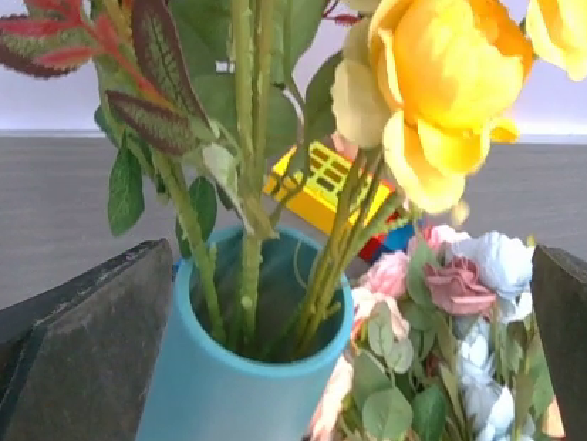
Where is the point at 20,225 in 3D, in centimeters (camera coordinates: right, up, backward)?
(-19.9, -0.3, -47.8)

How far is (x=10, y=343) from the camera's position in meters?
0.09

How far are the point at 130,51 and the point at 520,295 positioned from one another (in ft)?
1.19

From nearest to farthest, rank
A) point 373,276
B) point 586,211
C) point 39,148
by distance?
point 373,276
point 39,148
point 586,211

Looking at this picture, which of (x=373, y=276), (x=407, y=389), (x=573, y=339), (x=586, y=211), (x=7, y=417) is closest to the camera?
(x=7, y=417)

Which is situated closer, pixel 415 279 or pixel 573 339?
pixel 573 339

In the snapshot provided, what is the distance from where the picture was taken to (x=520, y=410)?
41.8 centimetres

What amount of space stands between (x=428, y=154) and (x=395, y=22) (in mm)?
32

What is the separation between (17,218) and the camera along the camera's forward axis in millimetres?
480

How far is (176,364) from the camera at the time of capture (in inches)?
9.54

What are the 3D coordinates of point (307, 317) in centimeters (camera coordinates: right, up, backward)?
(0.7, -3.9, -25.1)

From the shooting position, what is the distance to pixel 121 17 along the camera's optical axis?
0.15m

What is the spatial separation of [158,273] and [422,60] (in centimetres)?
7.6

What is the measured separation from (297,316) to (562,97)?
622 millimetres

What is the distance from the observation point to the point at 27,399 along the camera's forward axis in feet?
0.30

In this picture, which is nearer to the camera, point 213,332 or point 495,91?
point 495,91

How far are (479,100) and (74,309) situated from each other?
0.296ft

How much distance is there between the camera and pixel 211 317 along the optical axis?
256 mm

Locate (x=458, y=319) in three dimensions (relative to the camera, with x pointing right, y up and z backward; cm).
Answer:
(12.6, -7.5, -46.0)

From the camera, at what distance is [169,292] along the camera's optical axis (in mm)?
154

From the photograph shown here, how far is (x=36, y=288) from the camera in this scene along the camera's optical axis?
451 millimetres

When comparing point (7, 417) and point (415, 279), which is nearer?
point (7, 417)

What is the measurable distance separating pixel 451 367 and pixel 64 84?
0.38 metres
